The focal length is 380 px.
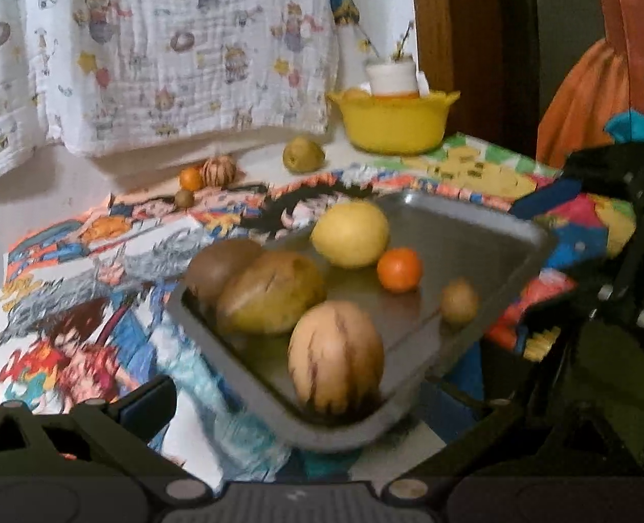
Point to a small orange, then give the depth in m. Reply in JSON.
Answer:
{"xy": [399, 269], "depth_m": 0.266}

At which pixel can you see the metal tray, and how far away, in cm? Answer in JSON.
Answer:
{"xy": [472, 234], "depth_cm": 35.0}

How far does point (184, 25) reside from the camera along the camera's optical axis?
43.4 centimetres

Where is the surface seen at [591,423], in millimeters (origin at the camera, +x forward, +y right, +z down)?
(71, 69, 39)

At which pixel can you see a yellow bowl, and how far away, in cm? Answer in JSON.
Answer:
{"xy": [394, 124], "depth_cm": 55.2}

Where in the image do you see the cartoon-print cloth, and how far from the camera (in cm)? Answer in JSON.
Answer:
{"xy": [88, 291], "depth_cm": 30.0}

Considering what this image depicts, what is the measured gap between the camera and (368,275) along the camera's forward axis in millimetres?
299

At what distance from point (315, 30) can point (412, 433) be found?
0.600 m

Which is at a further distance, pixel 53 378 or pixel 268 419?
pixel 53 378

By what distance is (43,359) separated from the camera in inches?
8.37

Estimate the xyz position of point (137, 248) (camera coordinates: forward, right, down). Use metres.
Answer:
(0.369, -0.195, -0.016)

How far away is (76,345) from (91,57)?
350 millimetres

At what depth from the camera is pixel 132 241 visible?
387 mm

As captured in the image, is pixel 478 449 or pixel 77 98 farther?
pixel 77 98

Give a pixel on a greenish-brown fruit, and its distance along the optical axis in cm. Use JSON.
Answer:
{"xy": [271, 293], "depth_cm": 22.2}

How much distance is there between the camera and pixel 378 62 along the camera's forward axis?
54.8 cm

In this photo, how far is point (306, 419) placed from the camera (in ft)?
0.576

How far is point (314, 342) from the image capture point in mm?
172

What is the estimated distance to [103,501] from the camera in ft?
0.151

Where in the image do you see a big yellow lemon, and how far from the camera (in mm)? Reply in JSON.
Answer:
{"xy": [350, 234], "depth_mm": 287}

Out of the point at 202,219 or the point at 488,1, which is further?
the point at 488,1

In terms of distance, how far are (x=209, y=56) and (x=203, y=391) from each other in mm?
474

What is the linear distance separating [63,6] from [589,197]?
0.727m
